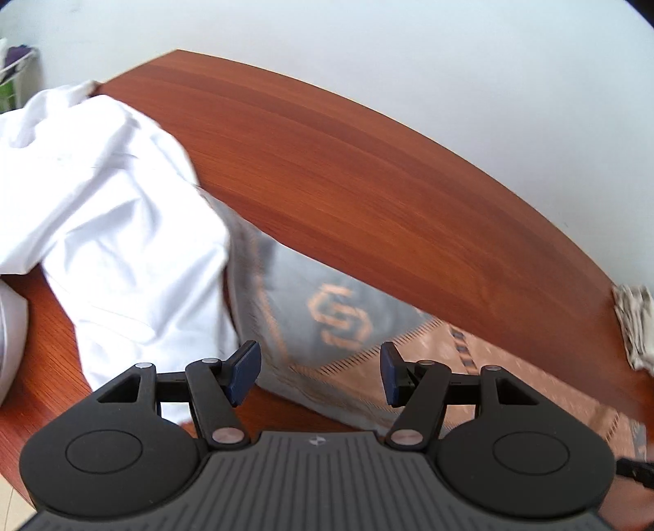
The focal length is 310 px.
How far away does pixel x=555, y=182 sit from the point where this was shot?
47.1 cm, roughly.
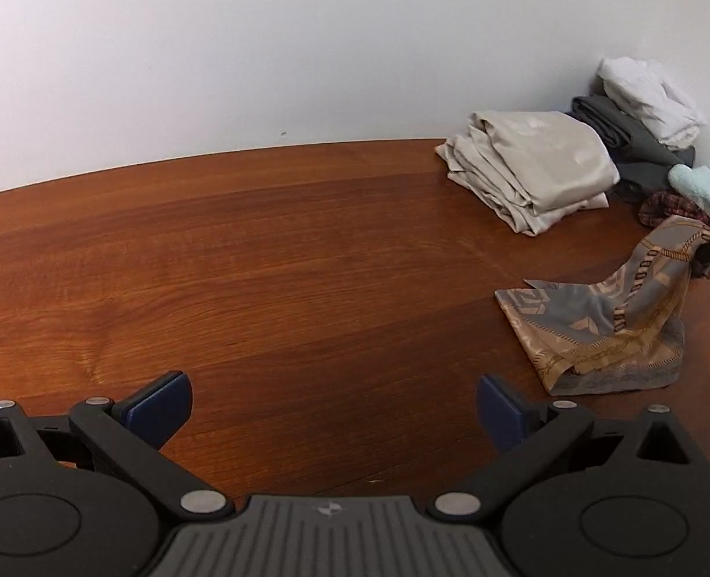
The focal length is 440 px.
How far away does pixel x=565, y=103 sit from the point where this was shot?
80.0 cm, roughly.
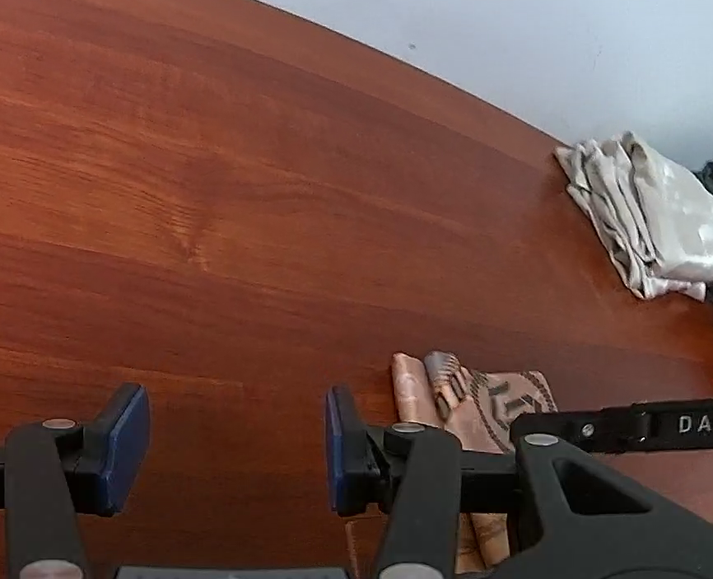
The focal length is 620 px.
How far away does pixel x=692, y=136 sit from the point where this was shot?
89.9 cm, roughly.
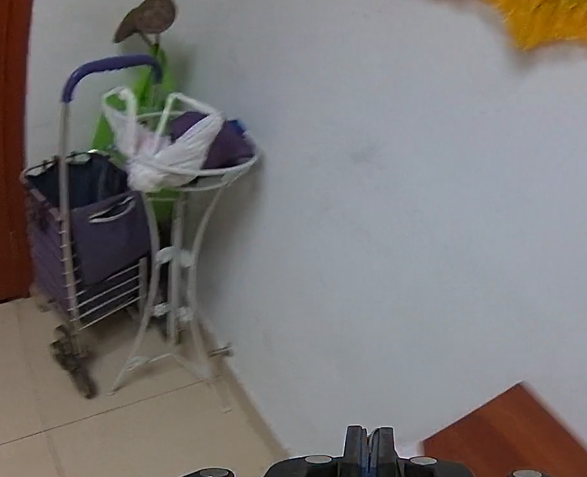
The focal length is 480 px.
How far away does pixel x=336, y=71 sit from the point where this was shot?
90.8 cm, roughly.
